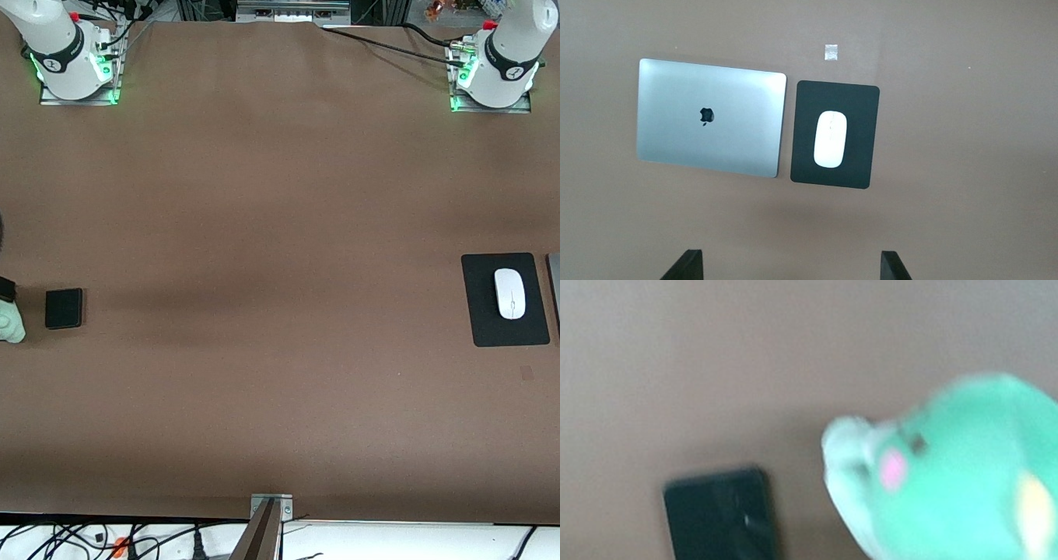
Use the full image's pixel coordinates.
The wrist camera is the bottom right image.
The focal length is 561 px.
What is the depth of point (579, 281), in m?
0.382
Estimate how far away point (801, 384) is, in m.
0.390
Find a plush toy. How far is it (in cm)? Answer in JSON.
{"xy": [979, 517], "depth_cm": 22.4}
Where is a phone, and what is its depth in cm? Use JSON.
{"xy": [722, 524], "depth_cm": 39.9}
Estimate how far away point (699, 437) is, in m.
0.400
